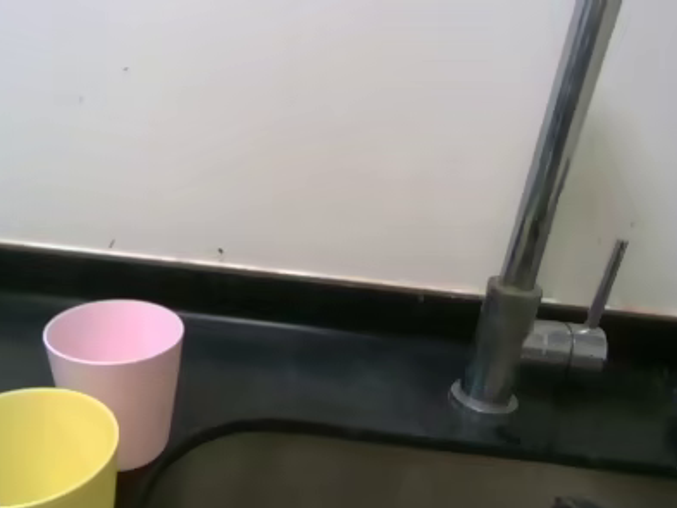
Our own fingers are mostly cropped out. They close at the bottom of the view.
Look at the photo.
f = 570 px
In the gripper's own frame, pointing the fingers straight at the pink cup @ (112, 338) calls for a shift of 9.8 centimeters left and 9.8 centimeters down.
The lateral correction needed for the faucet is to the right.
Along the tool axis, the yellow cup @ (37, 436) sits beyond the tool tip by 13.0 centimeters.
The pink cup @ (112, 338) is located 25.7 centimeters from the end effector's fingertips.
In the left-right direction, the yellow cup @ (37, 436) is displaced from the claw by 11.2 centimeters left.
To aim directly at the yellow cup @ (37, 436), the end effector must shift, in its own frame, down.
